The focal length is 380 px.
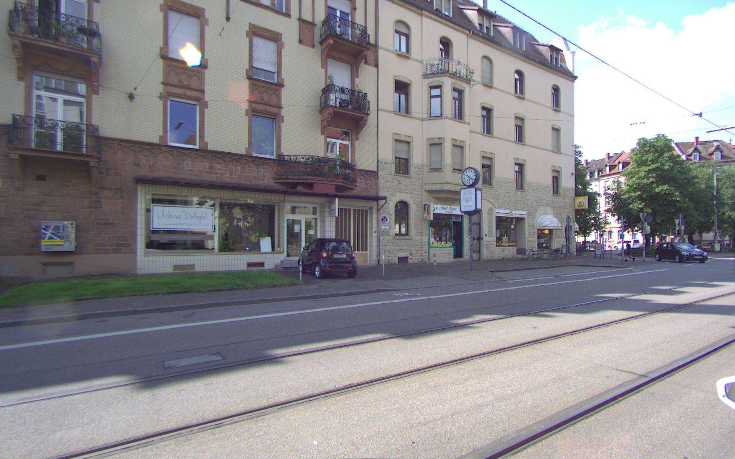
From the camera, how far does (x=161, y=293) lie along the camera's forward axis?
9.96 metres

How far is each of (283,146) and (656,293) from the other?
15.4 m

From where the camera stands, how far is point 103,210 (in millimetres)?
14217

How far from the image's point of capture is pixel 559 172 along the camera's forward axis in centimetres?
3214

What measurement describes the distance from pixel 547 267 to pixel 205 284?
18673 millimetres

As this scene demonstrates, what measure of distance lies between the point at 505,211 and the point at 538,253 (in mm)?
5195

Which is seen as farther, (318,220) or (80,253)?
(318,220)

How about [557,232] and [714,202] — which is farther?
[714,202]

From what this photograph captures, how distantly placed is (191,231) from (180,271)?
113 inches

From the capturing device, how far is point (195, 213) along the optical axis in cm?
1593

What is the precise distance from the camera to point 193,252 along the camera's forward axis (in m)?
15.9

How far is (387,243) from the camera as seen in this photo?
21609 mm

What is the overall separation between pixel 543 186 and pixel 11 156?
3163 cm

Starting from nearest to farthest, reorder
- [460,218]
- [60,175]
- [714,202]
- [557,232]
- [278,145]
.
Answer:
[60,175] → [278,145] → [460,218] → [557,232] → [714,202]

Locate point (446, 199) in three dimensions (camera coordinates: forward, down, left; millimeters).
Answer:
(24202, -2016, -4918)

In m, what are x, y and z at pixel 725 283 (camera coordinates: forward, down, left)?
(12.69, 1.66, -11.96)

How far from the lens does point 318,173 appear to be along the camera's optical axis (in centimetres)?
1918

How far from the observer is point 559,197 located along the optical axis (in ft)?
105

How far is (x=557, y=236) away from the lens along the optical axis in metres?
31.7

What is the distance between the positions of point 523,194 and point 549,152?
5171 millimetres

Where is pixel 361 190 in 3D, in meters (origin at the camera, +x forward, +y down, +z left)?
(20.73, -2.22, 0.48)

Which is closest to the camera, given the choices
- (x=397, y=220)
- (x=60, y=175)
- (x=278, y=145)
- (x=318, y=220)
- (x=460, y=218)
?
(x=60, y=175)

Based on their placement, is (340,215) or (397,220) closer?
(340,215)
